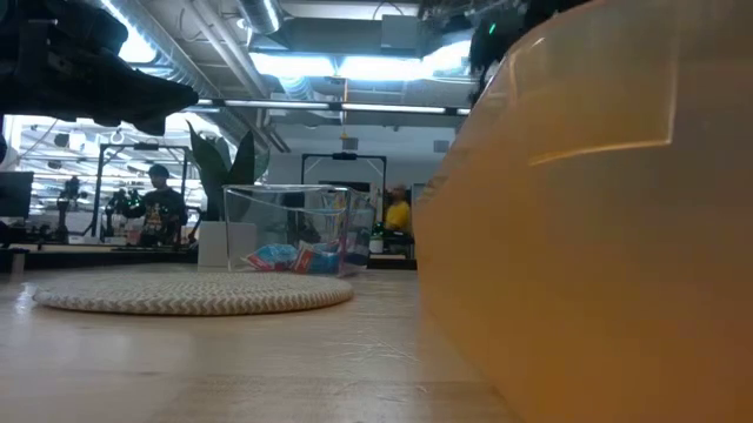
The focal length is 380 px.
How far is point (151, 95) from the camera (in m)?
0.374
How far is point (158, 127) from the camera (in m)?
0.478
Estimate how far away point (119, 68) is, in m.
0.365
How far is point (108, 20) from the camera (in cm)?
38.8
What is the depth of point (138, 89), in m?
0.373
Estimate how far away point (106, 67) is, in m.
0.355
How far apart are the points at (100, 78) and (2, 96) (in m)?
0.108
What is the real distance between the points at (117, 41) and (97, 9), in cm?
4.5
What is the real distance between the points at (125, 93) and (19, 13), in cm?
13.1
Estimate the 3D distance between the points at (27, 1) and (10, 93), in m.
0.096
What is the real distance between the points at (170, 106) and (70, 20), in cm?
11.1
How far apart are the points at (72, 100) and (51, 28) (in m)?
0.055
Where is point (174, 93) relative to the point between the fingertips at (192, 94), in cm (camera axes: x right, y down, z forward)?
-1.1, 0.3, -1.3
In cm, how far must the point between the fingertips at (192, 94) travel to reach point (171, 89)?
2.0
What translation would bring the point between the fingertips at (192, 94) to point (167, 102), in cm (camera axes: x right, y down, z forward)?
-1.9, 1.2, -1.2
